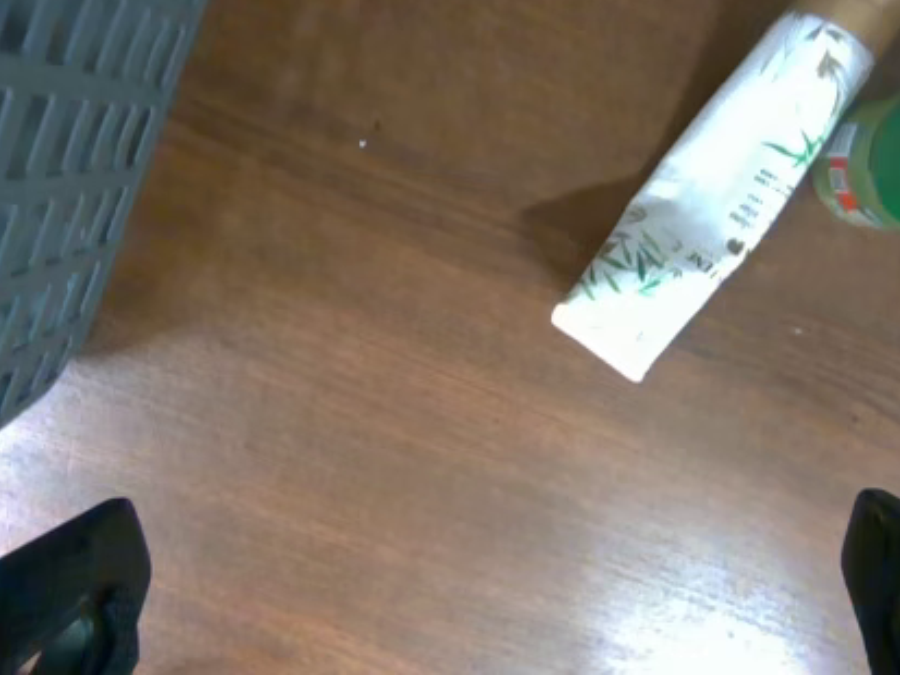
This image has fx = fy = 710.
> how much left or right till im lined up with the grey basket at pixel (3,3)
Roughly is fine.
Left by 13cm
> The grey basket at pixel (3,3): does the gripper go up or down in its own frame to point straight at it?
Up
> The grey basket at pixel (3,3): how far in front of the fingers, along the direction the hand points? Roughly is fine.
Approximately 12cm
